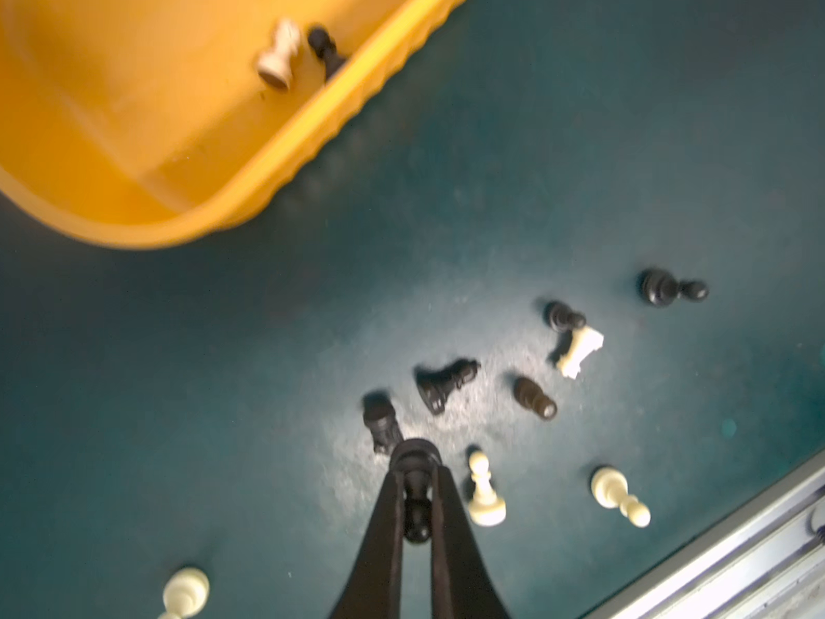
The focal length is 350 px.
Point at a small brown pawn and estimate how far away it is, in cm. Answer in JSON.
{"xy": [528, 392], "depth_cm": 19.7}
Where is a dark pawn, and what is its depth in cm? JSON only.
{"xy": [663, 288], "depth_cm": 20.1}
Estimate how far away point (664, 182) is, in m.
0.207
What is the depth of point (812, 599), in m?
0.240
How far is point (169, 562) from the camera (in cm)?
18.9
